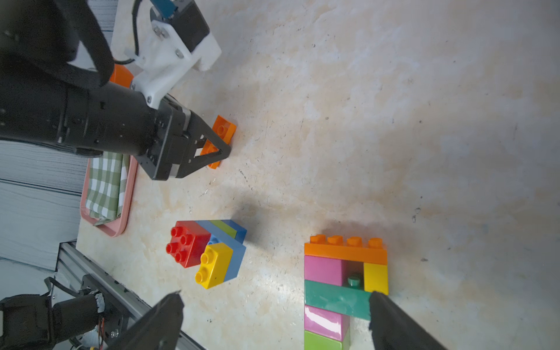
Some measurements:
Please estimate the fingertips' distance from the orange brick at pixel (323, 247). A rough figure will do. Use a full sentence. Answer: The Euclidean distance from the gripper fingertips to the orange brick at pixel (323, 247) is 8 cm.
